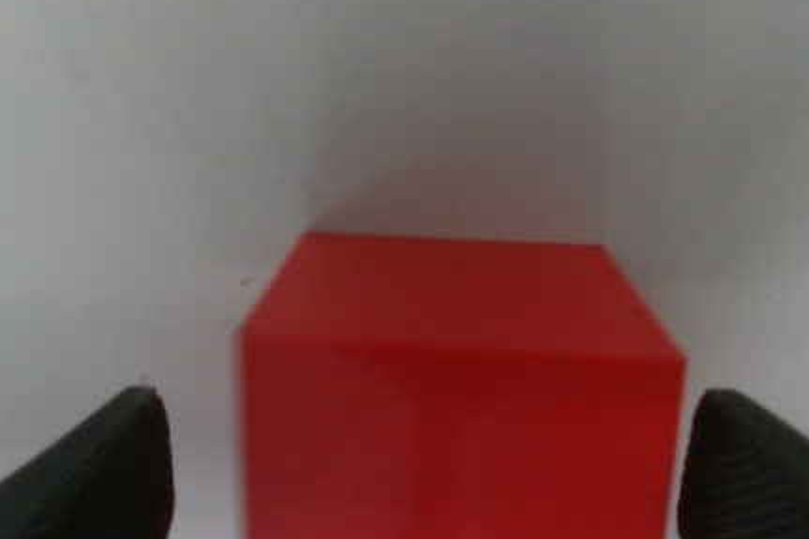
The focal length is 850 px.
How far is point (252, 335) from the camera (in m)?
0.104
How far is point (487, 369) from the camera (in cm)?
10.2
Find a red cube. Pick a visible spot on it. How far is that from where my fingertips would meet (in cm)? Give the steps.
Where the fingertips would meet: pixel (423, 461), depth ≈ 11.9 cm
Red cube: pixel (460, 397), depth ≈ 10.3 cm
Forward = object depth − fingertip depth = 10.3 − 11.9 = -1.6 cm
Right of the fingertips ≈ 0.4 cm
Down from the fingertips ≈ -1.2 cm
Total distance = √(forward² + right² + down²) = √((-1.6)² + 0.4² + (-1.2)²) = 2.0 cm
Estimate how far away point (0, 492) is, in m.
0.088
